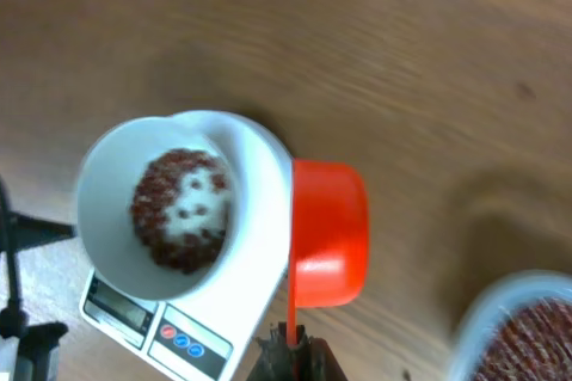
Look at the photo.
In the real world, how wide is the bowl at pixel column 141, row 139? About 11.2 centimeters
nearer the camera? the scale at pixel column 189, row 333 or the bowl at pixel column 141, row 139 The bowl
